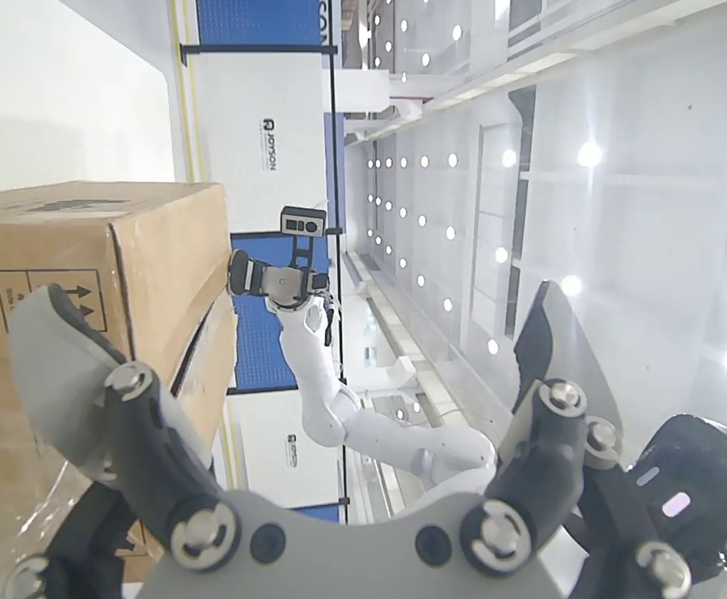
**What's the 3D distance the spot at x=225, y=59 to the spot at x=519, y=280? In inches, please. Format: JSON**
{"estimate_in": 190.5}

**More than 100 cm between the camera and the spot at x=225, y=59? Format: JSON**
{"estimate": true}

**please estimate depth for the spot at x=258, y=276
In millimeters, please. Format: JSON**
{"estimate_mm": 523}

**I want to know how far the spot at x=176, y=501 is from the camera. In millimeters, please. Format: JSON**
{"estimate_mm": 64}

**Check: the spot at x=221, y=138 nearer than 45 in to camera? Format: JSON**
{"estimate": false}

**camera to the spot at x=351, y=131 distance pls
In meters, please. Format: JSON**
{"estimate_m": 7.285}

